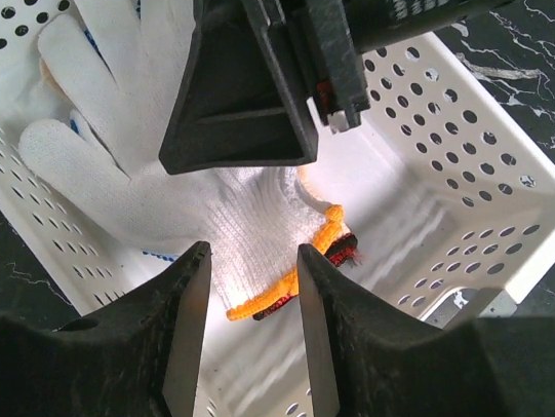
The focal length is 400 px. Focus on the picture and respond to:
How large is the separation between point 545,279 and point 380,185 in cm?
13.2

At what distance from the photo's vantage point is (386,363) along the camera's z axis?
0.048 m

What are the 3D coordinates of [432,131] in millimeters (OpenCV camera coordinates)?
(92, -46, 243)

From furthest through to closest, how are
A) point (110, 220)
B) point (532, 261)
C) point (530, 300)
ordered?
1. point (530, 300)
2. point (110, 220)
3. point (532, 261)

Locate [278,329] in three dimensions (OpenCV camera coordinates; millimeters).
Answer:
(0, 73, 244)

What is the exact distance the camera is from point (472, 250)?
239 mm

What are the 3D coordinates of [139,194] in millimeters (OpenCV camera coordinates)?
(-73, -7, 209)

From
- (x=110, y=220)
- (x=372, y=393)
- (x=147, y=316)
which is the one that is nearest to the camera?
(x=372, y=393)

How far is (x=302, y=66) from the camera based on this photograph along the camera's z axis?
0.478 feet

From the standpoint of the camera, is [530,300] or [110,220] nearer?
[110,220]

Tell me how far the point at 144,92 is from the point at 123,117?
19mm

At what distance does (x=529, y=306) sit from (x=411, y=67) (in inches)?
7.07

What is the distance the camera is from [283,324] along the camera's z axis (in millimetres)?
245

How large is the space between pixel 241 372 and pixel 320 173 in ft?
0.433

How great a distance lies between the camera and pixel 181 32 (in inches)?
8.10

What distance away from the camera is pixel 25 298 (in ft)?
0.740

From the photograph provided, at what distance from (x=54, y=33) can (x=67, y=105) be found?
42 mm

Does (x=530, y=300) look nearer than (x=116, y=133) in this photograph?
No

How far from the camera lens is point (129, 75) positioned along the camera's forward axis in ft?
0.711

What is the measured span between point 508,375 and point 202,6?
13.1cm

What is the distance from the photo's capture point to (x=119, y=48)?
21.8cm

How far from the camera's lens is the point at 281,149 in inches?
6.36
